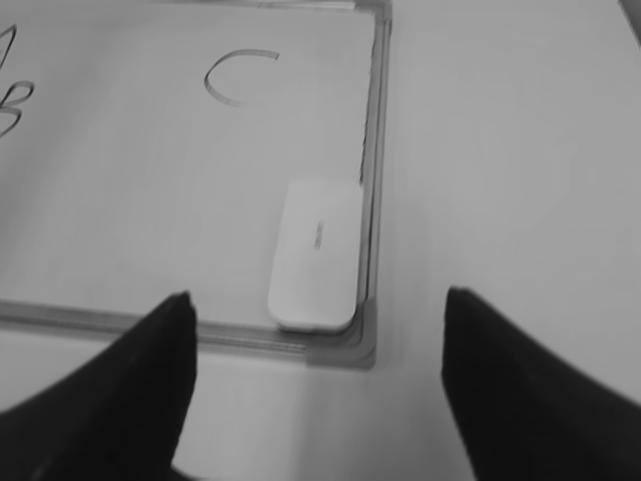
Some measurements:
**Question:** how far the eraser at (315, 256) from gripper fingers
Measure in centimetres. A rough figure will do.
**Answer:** 23 cm in a straight line.

